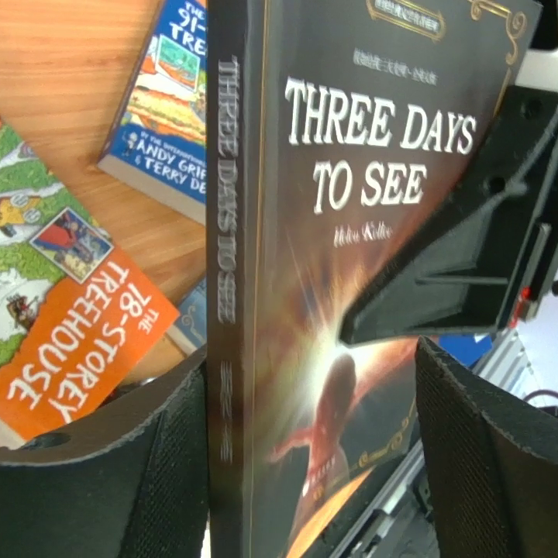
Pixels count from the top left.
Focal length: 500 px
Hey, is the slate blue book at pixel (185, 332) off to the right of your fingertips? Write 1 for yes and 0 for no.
0
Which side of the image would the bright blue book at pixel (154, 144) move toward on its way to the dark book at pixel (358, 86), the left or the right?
right
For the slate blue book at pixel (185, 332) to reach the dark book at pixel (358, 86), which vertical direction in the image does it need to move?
up
